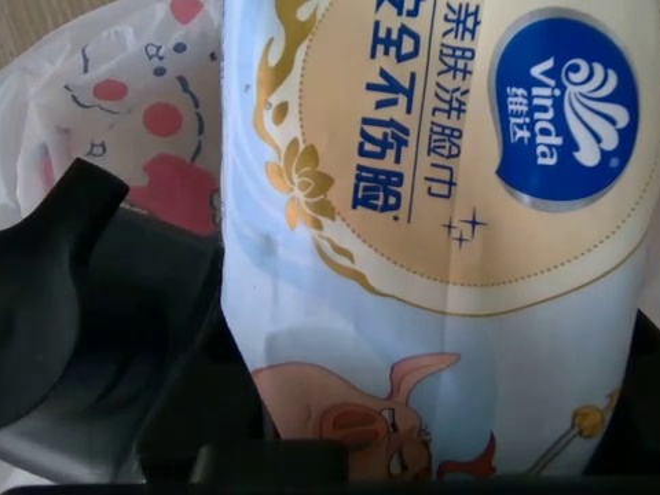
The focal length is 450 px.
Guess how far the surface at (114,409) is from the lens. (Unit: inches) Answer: 3.9 in
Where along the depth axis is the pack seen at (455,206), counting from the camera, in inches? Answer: 2.4 in
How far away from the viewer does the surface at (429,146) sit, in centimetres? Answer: 6.1 cm
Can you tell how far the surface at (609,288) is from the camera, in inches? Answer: 2.4 in
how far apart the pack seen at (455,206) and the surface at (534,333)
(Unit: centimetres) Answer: 2.2 cm
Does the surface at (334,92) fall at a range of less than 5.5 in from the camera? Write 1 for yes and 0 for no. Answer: 1
